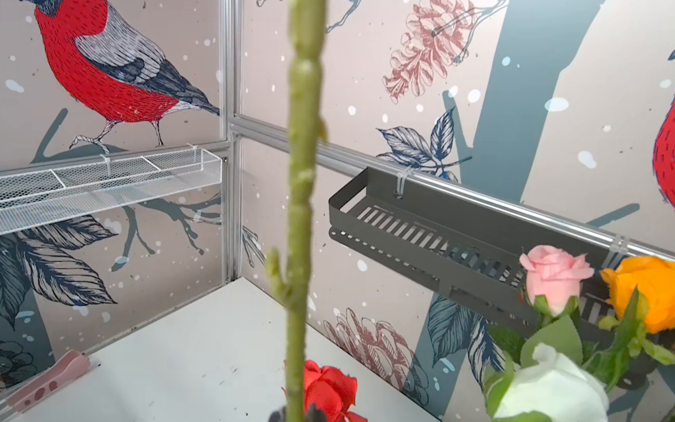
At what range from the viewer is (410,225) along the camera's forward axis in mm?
576

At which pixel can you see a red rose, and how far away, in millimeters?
(326, 390), 270 millimeters

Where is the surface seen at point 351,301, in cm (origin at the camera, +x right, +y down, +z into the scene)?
(2.8, 19.1, 78.1)

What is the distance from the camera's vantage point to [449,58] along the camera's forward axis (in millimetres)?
562

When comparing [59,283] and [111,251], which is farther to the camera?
[111,251]

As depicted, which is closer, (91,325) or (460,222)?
(460,222)

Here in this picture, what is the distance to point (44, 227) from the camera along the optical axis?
59.1 centimetres

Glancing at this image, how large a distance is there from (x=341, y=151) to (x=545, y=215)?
32.6 centimetres

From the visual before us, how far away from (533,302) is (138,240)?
757 millimetres

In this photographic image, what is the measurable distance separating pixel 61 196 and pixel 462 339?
75.3 cm

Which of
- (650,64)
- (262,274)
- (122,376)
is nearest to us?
(650,64)

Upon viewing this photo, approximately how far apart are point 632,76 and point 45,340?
104.0 centimetres

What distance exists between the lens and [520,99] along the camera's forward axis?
522 mm

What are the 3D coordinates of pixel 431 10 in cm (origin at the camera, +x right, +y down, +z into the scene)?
(13.7, -28.2, 56.2)

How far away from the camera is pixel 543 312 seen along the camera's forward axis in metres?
0.35

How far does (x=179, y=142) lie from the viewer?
0.77 metres

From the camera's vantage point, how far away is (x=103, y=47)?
591 mm

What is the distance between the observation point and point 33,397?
1.788ft
